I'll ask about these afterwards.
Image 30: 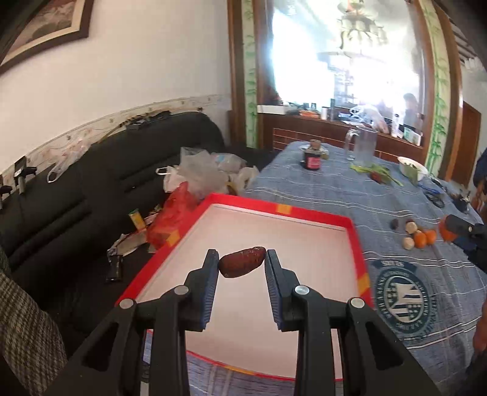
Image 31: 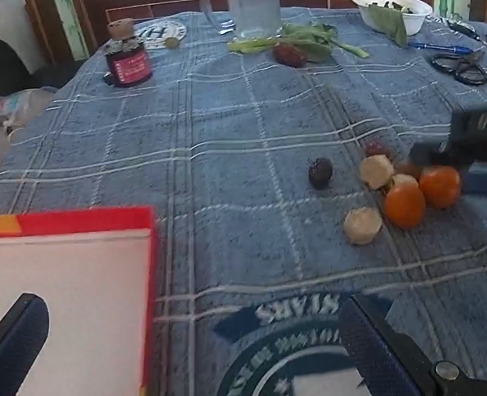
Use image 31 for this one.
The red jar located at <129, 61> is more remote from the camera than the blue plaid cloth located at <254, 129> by 85 mm.
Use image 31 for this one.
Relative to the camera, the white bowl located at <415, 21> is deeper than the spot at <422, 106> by 138 mm.
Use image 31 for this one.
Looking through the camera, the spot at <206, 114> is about 357 mm away.
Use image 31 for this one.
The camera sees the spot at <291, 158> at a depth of 296 mm.
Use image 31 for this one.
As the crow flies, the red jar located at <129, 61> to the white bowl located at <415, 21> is 462 mm.
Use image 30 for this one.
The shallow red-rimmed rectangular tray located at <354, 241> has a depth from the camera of 250 mm.
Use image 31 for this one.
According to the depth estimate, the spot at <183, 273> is 219 mm from the camera.
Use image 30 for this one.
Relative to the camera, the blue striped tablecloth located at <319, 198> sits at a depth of 397 mm.
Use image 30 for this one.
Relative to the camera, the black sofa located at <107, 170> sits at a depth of 734 mm.
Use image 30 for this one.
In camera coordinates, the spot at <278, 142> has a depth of 1317 mm.
